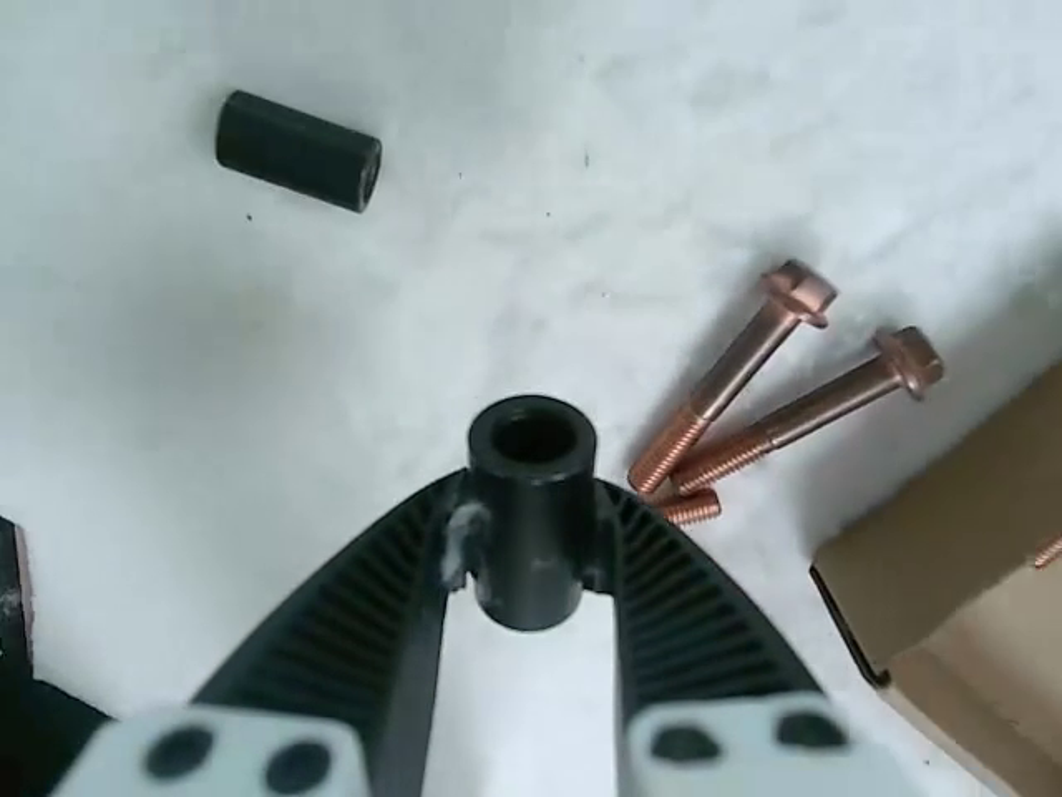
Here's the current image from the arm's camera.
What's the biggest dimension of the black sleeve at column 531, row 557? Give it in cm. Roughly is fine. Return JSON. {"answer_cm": 4}
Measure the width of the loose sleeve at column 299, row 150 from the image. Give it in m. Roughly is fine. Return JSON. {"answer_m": 0.02}
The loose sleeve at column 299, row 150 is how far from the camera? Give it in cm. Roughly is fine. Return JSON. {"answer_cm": 17}
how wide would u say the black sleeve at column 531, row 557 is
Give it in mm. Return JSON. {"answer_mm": 24}
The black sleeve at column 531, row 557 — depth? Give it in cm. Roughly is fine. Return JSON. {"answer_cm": 12}
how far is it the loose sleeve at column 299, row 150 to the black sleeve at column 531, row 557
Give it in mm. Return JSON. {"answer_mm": 112}
